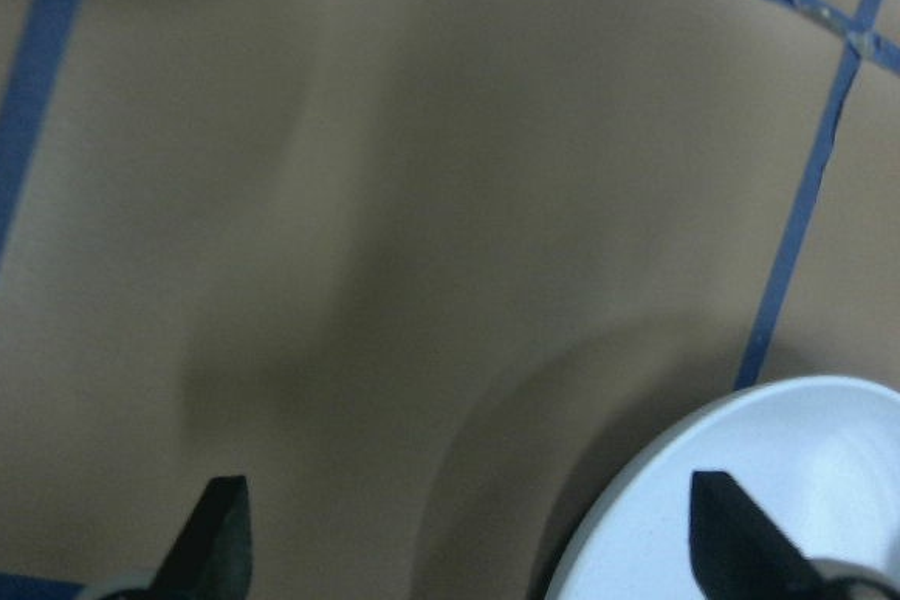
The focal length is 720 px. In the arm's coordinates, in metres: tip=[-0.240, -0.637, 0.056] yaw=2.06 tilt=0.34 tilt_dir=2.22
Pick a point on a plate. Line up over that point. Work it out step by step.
Plate: pixel (809, 444)
Where the gripper would land: (389, 415)
Gap right in the image ~ 0.160 m
Gap up in the image ~ -0.030 m
Image right, in the arm's axes = (cos(yaw), sin(yaw)) = (cos(2.06), sin(2.06)) = (-0.470, 0.883)
Image up, in the arm's axes = (-sin(yaw), cos(yaw)) = (-0.883, -0.470)
Move = gap right * image right + gap up * image up = 0.160 * (-0.470, 0.883) + (-0.030) * (-0.883, -0.470) = (-0.049, 0.155) m
New position = tip + move = (-0.240, -0.637) + (-0.049, 0.155) = (-0.289, -0.482) m
Length of the move = sqrt((-0.049)**2 + 0.155**2) = 0.163 m
Lined up before the move (within 0.02 m)? 0.163 >= 0.02, so no
